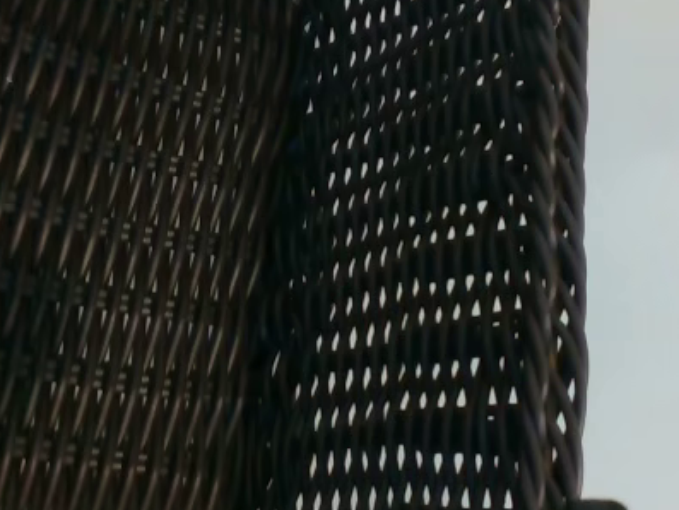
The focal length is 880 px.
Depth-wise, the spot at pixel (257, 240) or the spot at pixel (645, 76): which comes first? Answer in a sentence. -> Checking the spot at pixel (257, 240) against the spot at pixel (645, 76), the one with less depth is the spot at pixel (257, 240).
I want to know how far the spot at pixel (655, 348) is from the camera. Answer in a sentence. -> The distance from the camera to the spot at pixel (655, 348) comes out to 33.8 centimetres.
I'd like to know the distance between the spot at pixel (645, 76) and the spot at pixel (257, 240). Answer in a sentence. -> Measured point to point, the spot at pixel (645, 76) and the spot at pixel (257, 240) are 19.0 centimetres apart.
